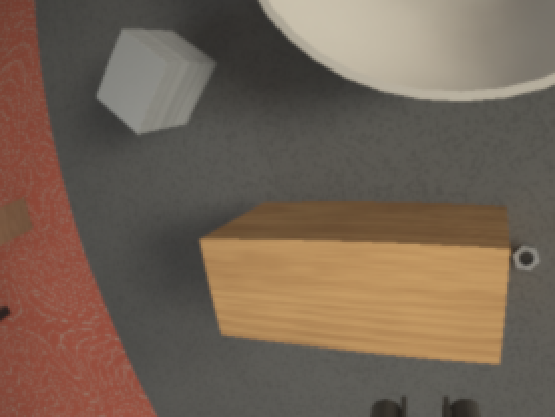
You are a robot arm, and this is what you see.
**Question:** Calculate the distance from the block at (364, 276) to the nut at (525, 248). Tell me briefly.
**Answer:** Close to 0.069 m.

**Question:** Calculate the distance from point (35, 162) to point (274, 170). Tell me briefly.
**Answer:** Close to 1.430 m.

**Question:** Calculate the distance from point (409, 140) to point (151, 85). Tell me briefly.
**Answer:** Close to 0.106 m.

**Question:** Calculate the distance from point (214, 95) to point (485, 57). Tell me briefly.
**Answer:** Close to 0.119 m.

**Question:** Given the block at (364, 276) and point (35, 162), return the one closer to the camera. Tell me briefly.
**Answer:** Looks like the block at (364, 276).

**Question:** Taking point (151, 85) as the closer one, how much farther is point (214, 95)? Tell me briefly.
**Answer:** Roughly 0.028 m.

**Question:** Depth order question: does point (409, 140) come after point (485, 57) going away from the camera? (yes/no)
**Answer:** Yes.

